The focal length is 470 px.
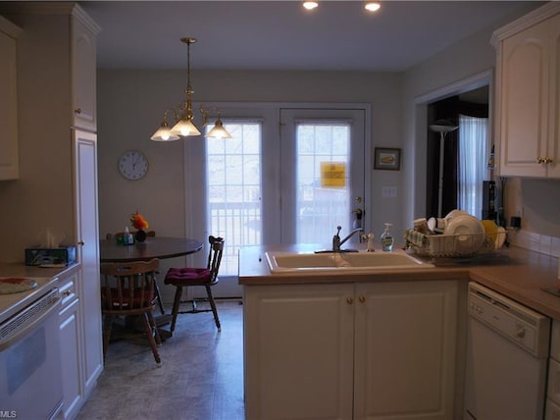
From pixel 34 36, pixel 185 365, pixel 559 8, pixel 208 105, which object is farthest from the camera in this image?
pixel 208 105

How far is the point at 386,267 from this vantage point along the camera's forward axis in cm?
235

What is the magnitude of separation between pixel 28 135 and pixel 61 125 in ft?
0.60

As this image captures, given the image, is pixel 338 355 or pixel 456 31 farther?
pixel 456 31

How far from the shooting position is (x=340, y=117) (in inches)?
191

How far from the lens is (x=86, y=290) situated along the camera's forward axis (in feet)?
9.01

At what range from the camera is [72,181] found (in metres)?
2.58

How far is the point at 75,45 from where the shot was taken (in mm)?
2552

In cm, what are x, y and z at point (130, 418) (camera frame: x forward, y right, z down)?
(262, -83, 116)

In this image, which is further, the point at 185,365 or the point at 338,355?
the point at 185,365

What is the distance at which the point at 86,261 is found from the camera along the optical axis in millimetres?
2749

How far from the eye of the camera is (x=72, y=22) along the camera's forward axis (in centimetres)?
251

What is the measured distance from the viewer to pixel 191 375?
10.4 ft

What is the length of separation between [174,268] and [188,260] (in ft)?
1.20

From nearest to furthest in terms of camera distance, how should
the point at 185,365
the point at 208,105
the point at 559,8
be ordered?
the point at 559,8 < the point at 185,365 < the point at 208,105

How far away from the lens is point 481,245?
245 centimetres

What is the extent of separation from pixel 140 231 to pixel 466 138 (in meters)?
3.61

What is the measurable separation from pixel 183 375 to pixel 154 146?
244cm

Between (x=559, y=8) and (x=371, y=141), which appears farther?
(x=371, y=141)

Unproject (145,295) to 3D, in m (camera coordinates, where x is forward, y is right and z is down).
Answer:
(3.36, -0.96, 0.62)

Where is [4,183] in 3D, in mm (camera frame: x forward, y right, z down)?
(2568, -1500, -147)

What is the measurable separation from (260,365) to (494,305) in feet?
3.67

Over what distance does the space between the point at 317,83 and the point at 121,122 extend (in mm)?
2025
